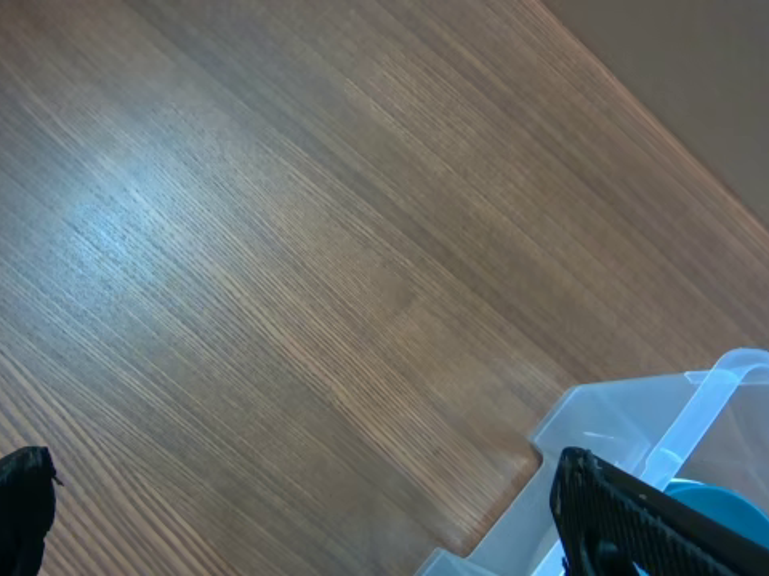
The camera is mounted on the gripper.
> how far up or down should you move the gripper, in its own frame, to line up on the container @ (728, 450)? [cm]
down: 16.8
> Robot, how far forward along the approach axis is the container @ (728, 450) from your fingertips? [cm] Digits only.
18.3
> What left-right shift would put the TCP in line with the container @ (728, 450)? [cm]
right: 27.2
